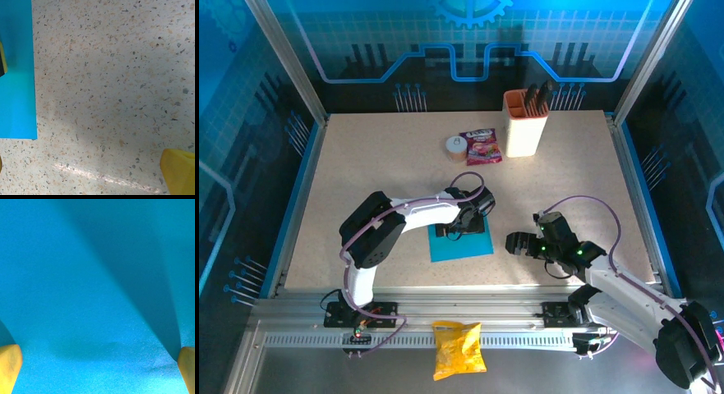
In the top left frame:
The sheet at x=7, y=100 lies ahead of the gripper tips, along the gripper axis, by 10.9 cm.
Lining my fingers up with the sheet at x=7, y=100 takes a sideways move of 8.9 cm left.
